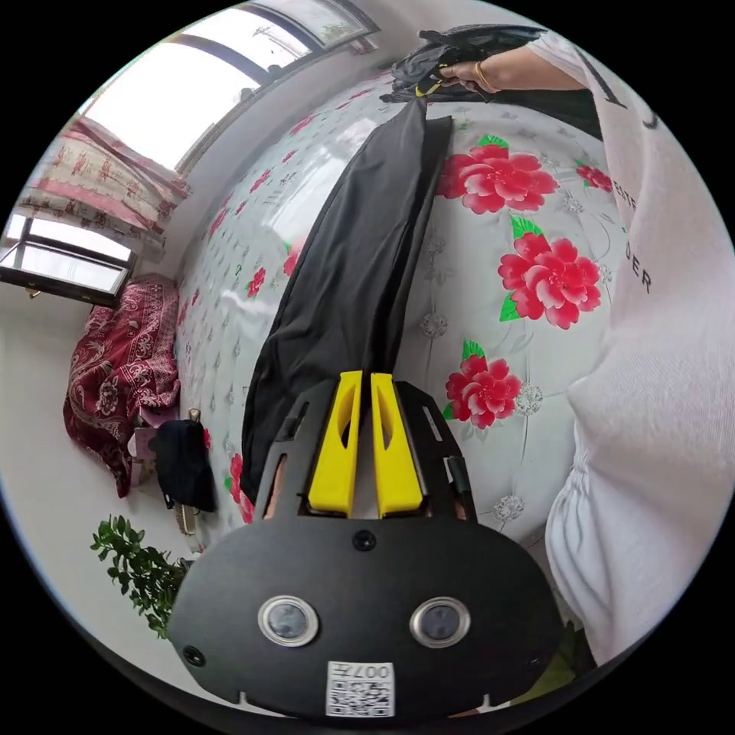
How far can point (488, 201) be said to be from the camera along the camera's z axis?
8.56 inches

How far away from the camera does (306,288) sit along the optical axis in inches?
13.49

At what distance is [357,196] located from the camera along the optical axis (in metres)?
0.329

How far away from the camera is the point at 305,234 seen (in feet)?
1.278

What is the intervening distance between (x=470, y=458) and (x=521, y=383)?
0.310ft

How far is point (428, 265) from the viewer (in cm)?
25.4

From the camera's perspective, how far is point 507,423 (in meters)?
0.192

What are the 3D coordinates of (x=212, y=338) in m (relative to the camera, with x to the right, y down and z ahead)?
(-0.477, -0.107, 0.545)

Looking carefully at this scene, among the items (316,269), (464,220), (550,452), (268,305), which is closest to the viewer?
(550,452)

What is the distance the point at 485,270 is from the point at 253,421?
42.5 cm

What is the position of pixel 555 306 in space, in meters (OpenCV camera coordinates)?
(0.203, -0.073, 0.178)

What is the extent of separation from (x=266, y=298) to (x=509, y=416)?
0.480m

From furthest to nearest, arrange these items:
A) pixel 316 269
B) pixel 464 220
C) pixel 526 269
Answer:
pixel 316 269
pixel 464 220
pixel 526 269

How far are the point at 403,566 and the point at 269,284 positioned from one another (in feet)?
1.677

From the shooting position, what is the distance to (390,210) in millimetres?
290

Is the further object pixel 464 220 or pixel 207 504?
pixel 207 504

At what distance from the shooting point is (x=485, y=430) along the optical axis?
0.664 ft

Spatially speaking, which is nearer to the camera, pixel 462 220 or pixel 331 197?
pixel 462 220

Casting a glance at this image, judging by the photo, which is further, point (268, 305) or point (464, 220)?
point (268, 305)

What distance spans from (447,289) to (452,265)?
0.034 metres

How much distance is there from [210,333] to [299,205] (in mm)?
453

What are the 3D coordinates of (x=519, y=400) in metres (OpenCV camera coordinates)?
(0.152, 0.028, 0.189)

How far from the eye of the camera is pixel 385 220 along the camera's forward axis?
29.1 centimetres
